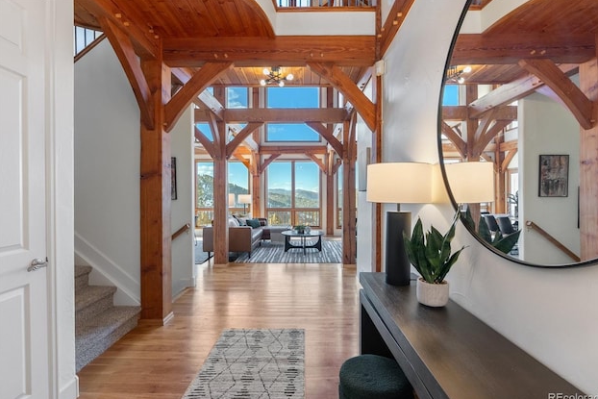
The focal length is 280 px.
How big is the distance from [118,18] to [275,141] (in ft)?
25.9

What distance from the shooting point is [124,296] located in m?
2.92

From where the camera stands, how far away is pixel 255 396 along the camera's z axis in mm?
1827

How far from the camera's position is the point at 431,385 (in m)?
0.87

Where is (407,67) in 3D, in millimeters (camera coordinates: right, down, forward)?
(847, -1029, 2195)

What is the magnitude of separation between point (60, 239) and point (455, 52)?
2507 mm

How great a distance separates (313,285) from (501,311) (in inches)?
124

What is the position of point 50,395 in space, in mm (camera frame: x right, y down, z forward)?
(-1461, 1155, 1675)

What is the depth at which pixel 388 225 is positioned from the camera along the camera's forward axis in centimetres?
172

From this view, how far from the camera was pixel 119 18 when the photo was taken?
2373 millimetres

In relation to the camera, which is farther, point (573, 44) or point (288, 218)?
point (288, 218)

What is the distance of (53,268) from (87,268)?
1.43m

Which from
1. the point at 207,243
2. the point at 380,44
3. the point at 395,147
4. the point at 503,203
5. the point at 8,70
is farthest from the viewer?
the point at 207,243

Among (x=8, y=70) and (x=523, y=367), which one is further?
(x=8, y=70)

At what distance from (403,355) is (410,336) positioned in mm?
79

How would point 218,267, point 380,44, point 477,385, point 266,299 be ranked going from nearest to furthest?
point 477,385, point 380,44, point 266,299, point 218,267

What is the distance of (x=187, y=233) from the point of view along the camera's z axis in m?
4.20

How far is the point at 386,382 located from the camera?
129 centimetres

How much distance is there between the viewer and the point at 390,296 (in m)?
1.51

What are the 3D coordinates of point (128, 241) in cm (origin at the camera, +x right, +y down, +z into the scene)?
(-176, 44, 294)

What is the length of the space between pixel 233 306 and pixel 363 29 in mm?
3412

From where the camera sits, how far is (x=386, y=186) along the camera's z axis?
172cm

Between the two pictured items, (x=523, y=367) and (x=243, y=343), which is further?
(x=243, y=343)
